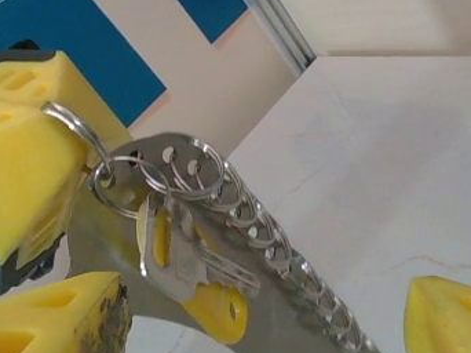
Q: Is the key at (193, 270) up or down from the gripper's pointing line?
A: Down
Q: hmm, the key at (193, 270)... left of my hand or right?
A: Left
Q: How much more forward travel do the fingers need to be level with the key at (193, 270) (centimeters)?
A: 3.1 cm
